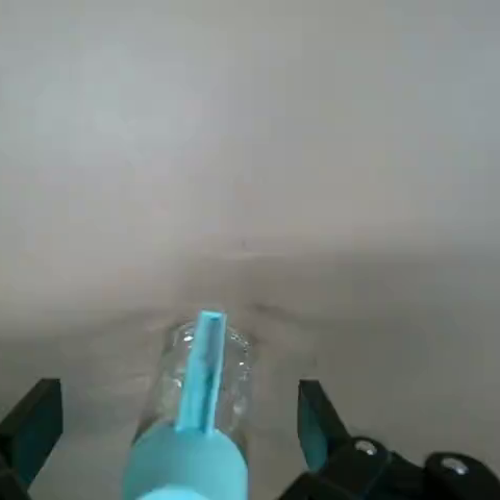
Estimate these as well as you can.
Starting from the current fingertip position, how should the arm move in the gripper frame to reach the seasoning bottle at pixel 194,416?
right: 0.2 cm, down: 4.4 cm, forward: 5.8 cm
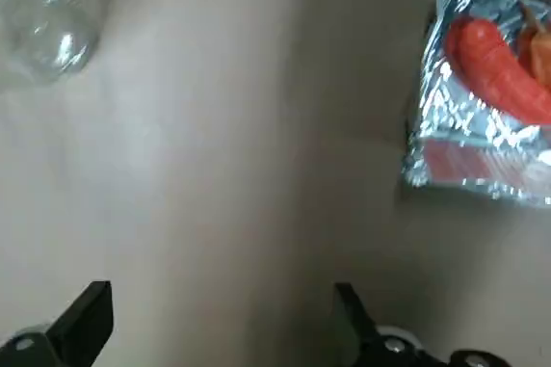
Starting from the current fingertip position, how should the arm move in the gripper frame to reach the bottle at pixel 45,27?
left: 14.8 cm, up: 14.1 cm, forward: 14.8 cm
